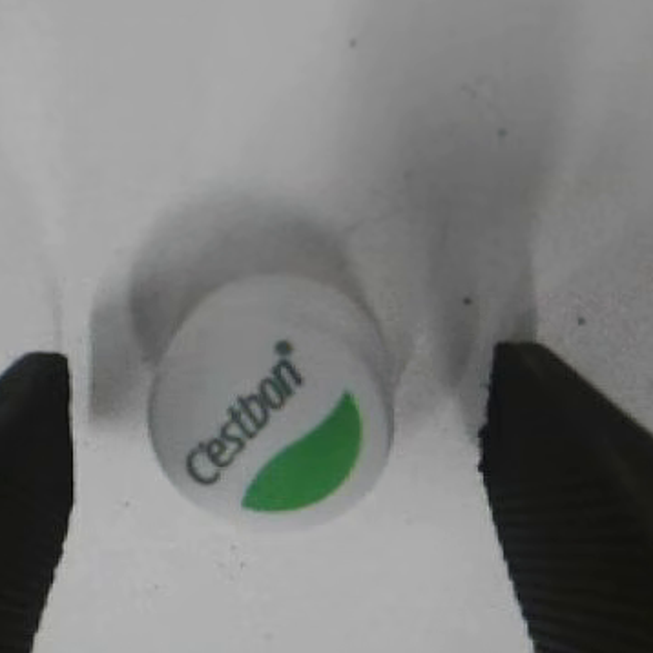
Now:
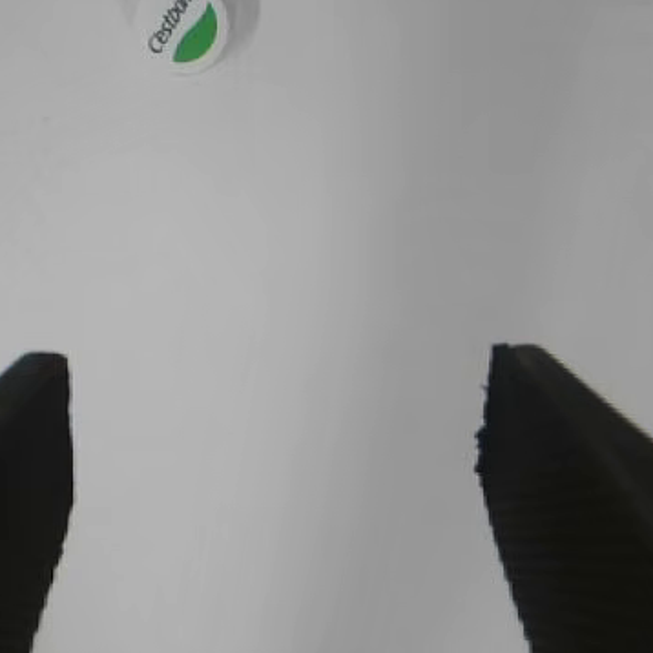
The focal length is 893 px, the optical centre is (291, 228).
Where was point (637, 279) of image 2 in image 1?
out of view
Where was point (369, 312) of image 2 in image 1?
out of view
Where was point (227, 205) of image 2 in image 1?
out of view
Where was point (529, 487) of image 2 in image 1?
on the gripper
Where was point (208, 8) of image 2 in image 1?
[345, 400]
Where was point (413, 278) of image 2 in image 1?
out of view
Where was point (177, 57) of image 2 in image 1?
[253, 496]
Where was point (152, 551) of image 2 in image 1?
out of view
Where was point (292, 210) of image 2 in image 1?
out of view
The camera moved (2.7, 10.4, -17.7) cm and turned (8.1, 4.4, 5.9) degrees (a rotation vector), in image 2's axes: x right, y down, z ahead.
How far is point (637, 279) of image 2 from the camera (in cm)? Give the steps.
In image 1: out of view, so can't triangulate
Estimated depth ≈ 30.9 cm
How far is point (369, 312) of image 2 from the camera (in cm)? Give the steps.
In image 1: out of view, so can't triangulate
Estimated depth ≈ 31.3 cm
